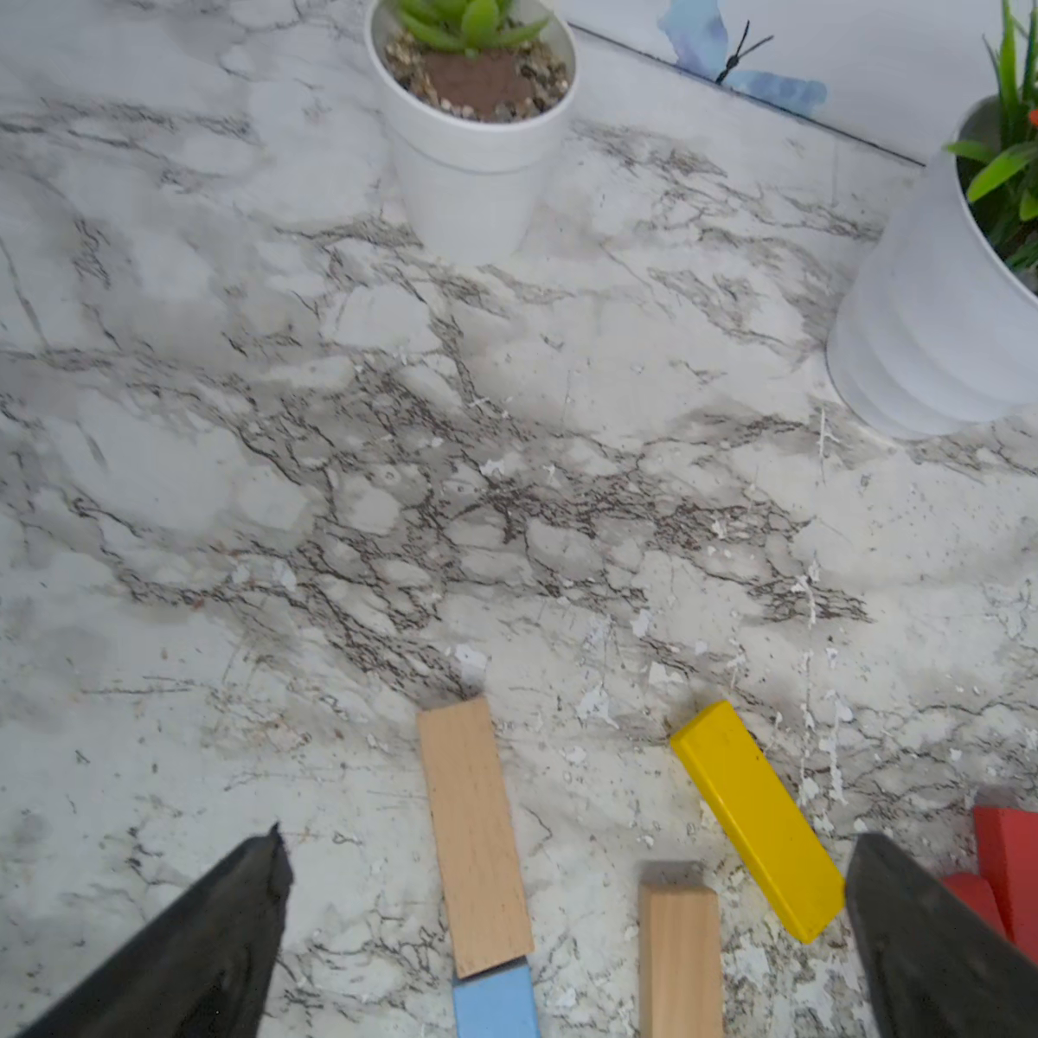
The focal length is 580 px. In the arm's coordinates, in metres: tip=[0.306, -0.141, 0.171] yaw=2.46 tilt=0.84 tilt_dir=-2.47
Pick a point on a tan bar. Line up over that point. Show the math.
Tan bar: at (475, 832)
Spot straight below the gripper: (470, 798)
Offset right in the image ≈ 0.002 m
Offset up in the image ≈ -0.011 m
Image right, in the arm's axes = (cos(yaw), sin(yaw)) = (cos(2.46), sin(2.46)) = (-0.777, 0.630)
Image up, in the arm's axes = (-sin(yaw), cos(yaw)) = (-0.630, -0.777)
Move = offset right × image right + offset up × image up = 0.002 × (-0.777, 0.630) + (-0.011) × (-0.630, -0.777) = (0.005, 0.010) m
Goal = tip + move = (0.306, -0.141) + (0.005, 0.010) = (0.311, -0.131) m
Length of the move = √(0.005² + 0.010²) = 0.011 m
Lined up already (within 0.02 m)? 0.011 < 0.02, so yes
